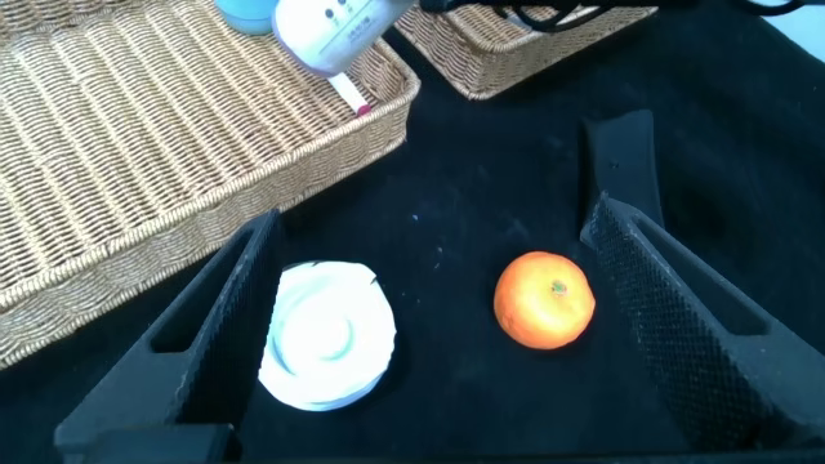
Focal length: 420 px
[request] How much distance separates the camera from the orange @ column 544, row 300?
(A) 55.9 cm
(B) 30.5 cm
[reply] (B)
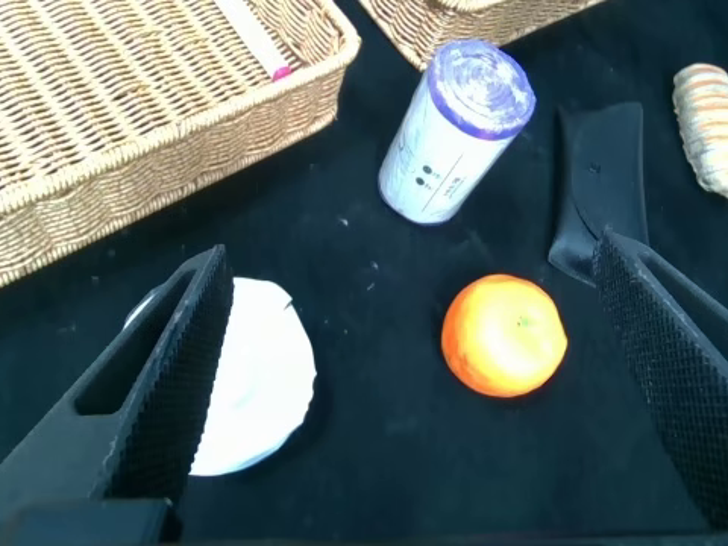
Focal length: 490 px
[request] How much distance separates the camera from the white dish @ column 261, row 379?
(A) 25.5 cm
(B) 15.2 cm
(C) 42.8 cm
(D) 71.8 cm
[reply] (A)
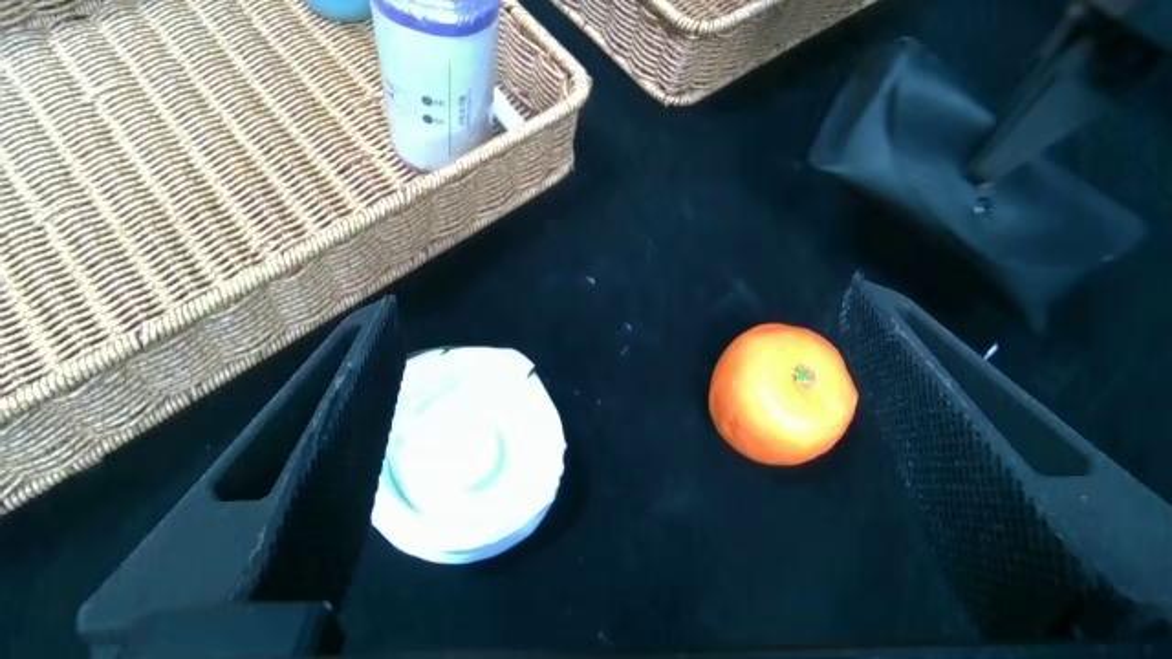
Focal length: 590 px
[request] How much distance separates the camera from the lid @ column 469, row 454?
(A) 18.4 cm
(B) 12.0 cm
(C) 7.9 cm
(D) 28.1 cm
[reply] (D)
